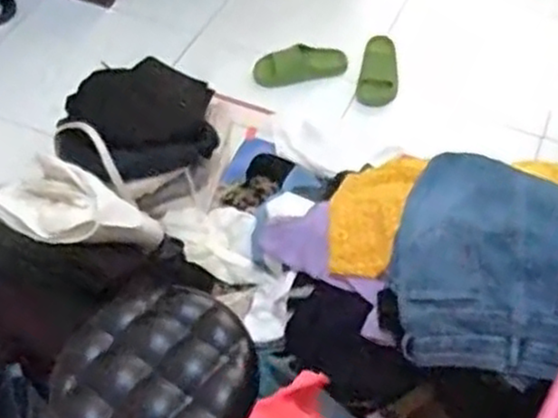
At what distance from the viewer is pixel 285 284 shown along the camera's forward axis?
136.9 cm

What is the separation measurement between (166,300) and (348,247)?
322 mm

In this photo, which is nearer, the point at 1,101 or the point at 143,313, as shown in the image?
the point at 143,313

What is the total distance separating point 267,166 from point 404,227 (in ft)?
1.806

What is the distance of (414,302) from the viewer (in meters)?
1.143

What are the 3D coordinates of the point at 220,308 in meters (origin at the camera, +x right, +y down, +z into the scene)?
(-0.093, 0.160, 1.162)

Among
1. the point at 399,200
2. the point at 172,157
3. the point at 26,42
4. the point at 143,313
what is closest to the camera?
the point at 143,313

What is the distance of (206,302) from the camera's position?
1167mm

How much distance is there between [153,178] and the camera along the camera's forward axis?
155.0cm

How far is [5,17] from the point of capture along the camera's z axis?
1.979m

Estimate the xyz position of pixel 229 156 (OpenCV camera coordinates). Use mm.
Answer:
(-115, -124, 1689)

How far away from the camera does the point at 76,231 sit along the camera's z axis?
1.295 metres

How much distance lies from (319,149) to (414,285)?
0.721 m

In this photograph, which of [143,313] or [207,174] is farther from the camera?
[207,174]

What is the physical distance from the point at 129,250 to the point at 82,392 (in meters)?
0.459

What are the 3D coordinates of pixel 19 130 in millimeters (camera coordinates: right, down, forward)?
(-677, -205, 1909)

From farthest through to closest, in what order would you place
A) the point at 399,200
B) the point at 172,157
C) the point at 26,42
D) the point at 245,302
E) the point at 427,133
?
the point at 26,42, the point at 427,133, the point at 172,157, the point at 245,302, the point at 399,200

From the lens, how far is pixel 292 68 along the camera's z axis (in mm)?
1869

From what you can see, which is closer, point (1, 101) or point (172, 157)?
point (172, 157)

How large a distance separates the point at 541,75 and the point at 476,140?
323 mm

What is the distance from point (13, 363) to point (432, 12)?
4.641ft

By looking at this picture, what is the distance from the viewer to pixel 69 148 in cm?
149.4

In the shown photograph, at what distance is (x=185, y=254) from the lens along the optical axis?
1.519m
